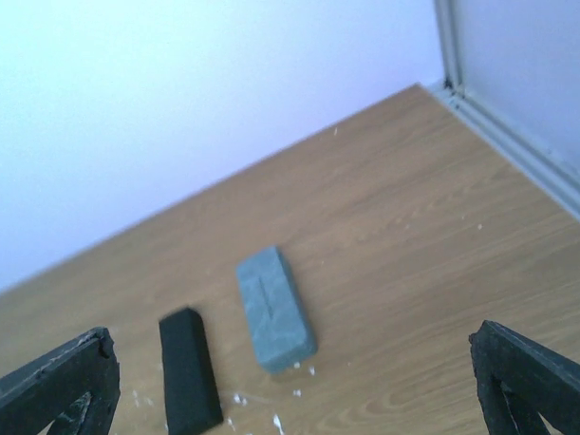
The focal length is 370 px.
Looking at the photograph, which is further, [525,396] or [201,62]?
[201,62]

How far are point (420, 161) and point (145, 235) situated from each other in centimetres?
52.7

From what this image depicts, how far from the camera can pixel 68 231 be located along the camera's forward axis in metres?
0.76

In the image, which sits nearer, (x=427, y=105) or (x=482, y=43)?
(x=482, y=43)

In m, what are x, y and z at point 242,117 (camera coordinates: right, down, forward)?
(-0.086, -0.181, 0.673)

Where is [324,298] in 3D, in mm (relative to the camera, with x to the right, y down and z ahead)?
(43, 102, 467)

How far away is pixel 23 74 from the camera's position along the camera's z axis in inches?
21.88

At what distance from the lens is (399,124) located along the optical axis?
2.075 feet

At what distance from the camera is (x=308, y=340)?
0.41 m

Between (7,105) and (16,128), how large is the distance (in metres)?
0.04

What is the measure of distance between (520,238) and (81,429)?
45.0 centimetres

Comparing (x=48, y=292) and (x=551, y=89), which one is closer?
(x=551, y=89)

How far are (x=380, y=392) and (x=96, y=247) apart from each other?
2.157ft

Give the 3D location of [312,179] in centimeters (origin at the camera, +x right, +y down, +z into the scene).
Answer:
(3.9, -6.3, 63.2)

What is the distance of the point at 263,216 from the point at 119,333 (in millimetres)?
293

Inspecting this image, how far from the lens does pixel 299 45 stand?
23.98 inches

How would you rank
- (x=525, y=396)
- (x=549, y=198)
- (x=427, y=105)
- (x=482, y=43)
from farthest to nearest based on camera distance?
(x=427, y=105) > (x=482, y=43) > (x=549, y=198) > (x=525, y=396)

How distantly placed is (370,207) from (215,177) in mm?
344

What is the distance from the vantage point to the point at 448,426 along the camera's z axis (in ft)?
1.07

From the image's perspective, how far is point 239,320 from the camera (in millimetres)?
500

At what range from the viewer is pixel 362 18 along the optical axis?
60.1cm

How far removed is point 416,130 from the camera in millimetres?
605

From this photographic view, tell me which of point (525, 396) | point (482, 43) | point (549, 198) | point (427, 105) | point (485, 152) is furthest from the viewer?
point (427, 105)
